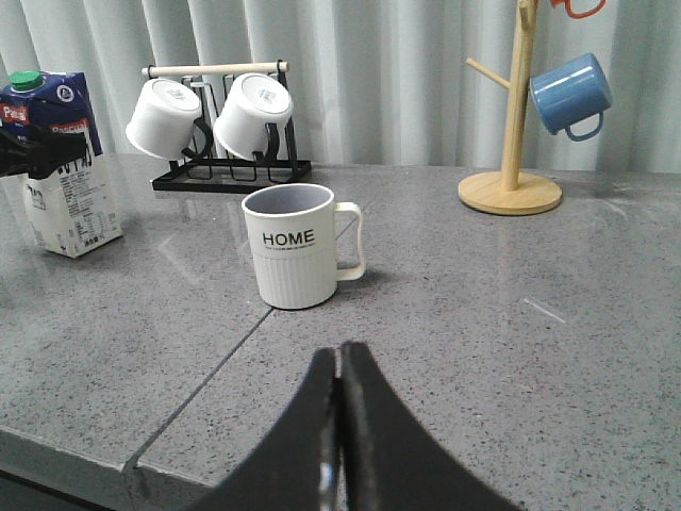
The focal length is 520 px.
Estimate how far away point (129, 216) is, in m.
0.73
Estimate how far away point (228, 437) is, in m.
0.35
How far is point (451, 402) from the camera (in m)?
0.36
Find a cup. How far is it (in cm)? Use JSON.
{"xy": [289, 217], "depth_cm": 43.6}
